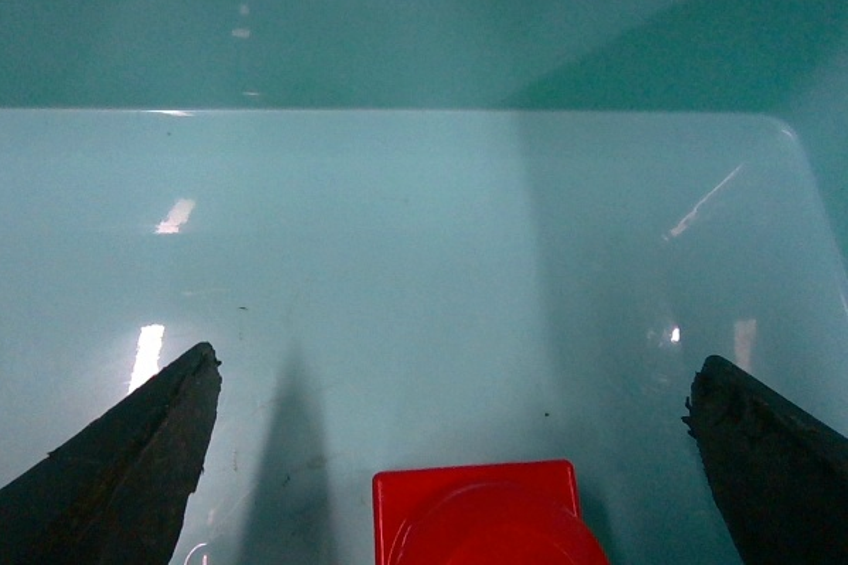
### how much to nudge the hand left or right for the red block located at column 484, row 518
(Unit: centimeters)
0.2 right

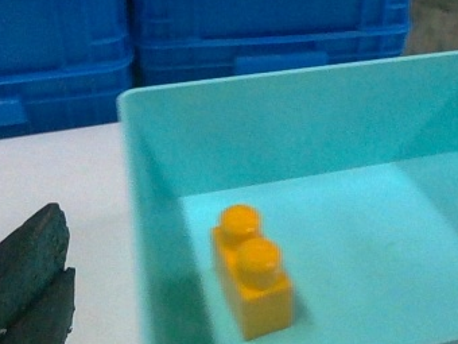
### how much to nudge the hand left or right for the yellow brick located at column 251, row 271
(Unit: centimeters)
0.5 left

